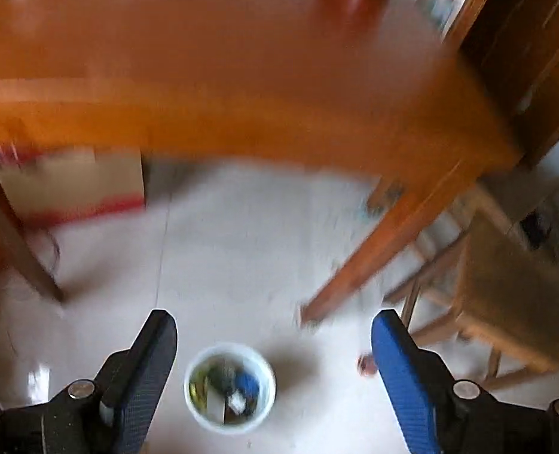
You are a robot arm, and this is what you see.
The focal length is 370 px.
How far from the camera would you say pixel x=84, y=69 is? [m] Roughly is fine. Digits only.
0.26

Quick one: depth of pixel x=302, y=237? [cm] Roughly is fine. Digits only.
107

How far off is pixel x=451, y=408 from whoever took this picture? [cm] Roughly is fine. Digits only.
7

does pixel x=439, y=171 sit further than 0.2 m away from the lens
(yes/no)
yes

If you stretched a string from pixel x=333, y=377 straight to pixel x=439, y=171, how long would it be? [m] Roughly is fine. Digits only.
0.68

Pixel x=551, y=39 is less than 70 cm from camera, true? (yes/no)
no

